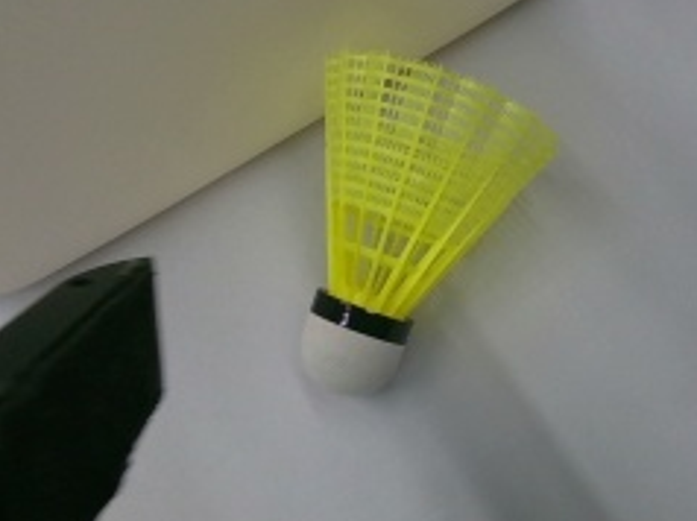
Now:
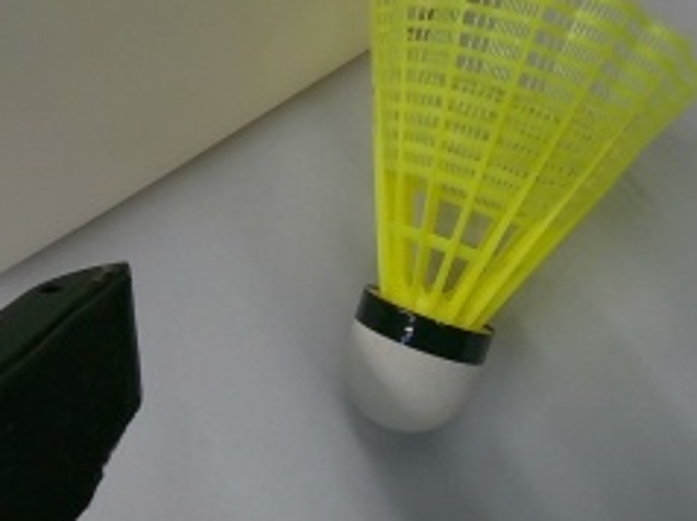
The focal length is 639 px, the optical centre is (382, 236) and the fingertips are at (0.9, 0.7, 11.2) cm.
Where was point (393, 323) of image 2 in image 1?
[336, 311]
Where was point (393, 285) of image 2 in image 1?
[337, 284]
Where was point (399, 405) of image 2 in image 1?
[341, 375]
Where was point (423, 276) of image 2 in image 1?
[358, 277]
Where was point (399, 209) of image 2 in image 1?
[341, 229]
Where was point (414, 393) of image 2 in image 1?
[352, 365]
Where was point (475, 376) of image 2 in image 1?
[400, 353]
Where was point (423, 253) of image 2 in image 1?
[358, 260]
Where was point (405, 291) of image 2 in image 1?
[345, 288]
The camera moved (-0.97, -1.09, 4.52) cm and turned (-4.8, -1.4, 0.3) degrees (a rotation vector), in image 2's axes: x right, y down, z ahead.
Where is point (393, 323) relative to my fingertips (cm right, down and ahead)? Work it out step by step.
Same point in image 1: (336, 311)
Lens distortion: small
Corrected for the turn = (336, 311) rotated by (4.8, 1.4, -0.3) degrees = (352, 257)
Disparity in y = 257 - 323 = -66 px
Pixels from centre = 257 - 236 = 21 px
Depth = (focal length * move down - pixels from centre * move ahead) / disparity = (639 * (-1.09) - 21 * 4.52) / (-66) = (-696.51 - 94.92) / (-66) = -791.43 / (-66) = 12.0 cm
Right of the camera = (x - centre x) * depth / focal length = (393 - 382) * 12.0 / 639 = 0.2 cm
Down from the camera = (y - centre y) * depth / focal length = (323 - 236) * 12.0 / 639 = 1.6 cm
From the fingertips = (right, down, depth) - fingertips = (0.2, 1.6, 12.0) - (0.9, 0.7, 11.2) = (-0.7, 0.9, 0.8) cm
Would the fingertips close on that exact spot? maybe
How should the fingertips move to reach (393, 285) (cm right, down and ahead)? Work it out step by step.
Same point in image 1: (337, 284)
Lens distortion: small
Corrected for the turn = (337, 284) rotated by (4.8, 1.4, -0.3) degrees = (353, 231)
Disparity in y = 231 - 285 = -54 px
Pixels from centre = 231 - 236 = -5 px
Depth = (focal length * move down - pixels from centre * move ahead) / disparity = (639 * (-1.09) - (-5) * 4.52) / (-54) = (-696.51 - (-22.6)) / (-54) = -673.91 / (-54) = 12.5 cm
Right of the camera = (x - centre x) * depth / focal length = (393 - 382) * 12.5 / 639 = 0.2 cm
Down from the camera = (y - centre y) * depth / focal length = (285 - 236) * 12.5 / 639 = 1.0 cm
From the fingertips = (right, down, depth) - fingertips = (0.2, 1.0, 12.5) - (0.9, 0.7, 11.2) = (-0.7, 0.3, 1.3) cm
Would the fingertips close on that exact spot? maybe
